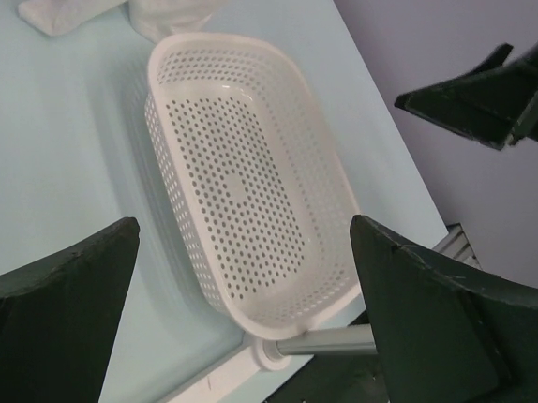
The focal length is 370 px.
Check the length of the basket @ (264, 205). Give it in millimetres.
It comes to about 358 mm.
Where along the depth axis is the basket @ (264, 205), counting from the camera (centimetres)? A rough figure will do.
It's 51 cm away.
